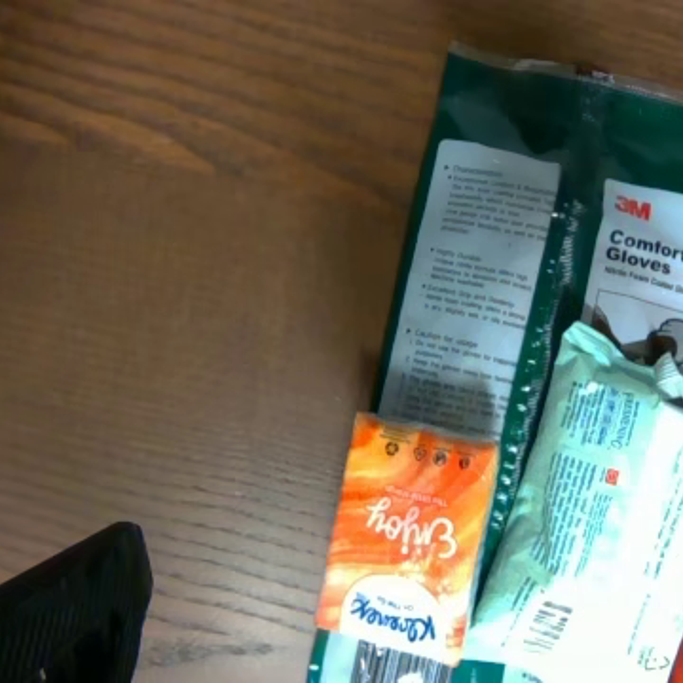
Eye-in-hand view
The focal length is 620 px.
The physical width of the orange tissue packet seen at (410,520) comes out to 1.9 inches.
From the lens, the pale green wipes packet seen at (638,452) is about 8.3 inches away.
The distance between the lens and the orange tissue packet seen at (410,520) is 7.9 inches.
